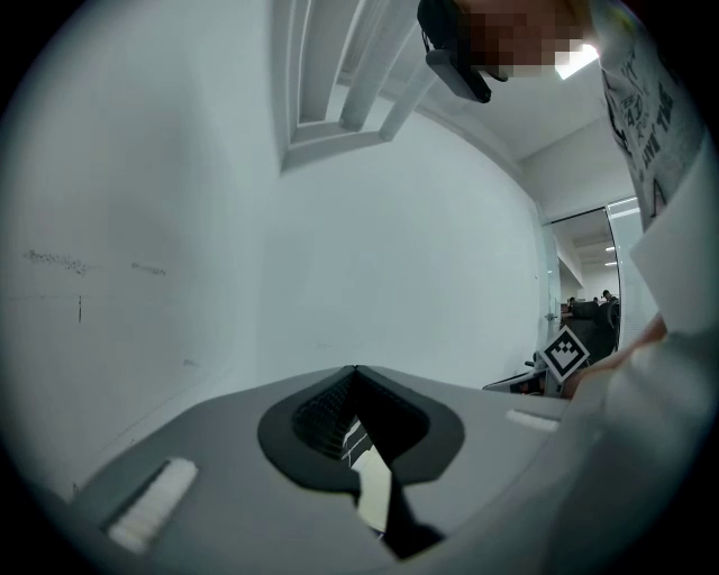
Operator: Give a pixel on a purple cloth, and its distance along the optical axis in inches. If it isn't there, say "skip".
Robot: skip
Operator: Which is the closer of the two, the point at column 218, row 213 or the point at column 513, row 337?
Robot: the point at column 218, row 213
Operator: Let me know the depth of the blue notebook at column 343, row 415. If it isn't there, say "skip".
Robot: skip
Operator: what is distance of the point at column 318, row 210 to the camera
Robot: 26.3 inches, roughly.
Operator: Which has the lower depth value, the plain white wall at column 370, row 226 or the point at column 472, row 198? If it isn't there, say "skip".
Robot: Looks like the plain white wall at column 370, row 226.
